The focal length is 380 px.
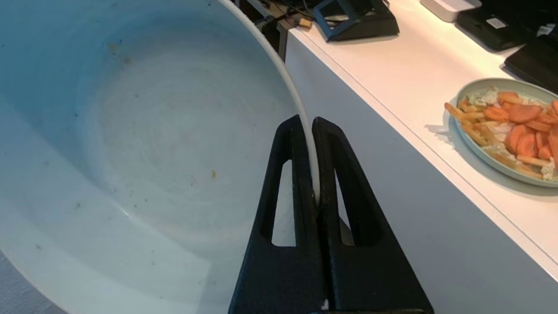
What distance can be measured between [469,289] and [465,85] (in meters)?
0.287

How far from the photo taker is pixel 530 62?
0.608m

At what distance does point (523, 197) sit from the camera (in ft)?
1.518

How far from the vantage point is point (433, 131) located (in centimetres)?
52.3

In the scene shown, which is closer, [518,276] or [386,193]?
[518,276]

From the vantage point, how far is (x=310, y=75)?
2.136 ft

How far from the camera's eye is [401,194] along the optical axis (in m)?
0.567

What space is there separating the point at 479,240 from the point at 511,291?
68 millimetres

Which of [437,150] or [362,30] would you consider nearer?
[437,150]

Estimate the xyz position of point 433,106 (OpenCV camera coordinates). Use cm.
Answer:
(22.7, -7.4, 55.3)

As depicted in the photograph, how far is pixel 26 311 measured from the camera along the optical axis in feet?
2.384

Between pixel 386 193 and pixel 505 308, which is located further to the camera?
pixel 386 193

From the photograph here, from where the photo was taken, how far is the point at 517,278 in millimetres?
441

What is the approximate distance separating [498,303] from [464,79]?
331mm

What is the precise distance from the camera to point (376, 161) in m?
0.590

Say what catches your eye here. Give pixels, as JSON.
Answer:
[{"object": "small round glossy white dish", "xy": [124, 135]}]

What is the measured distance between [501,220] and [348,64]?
0.313 meters

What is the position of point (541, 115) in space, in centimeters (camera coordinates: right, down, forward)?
(34.3, -5.4, 48.7)
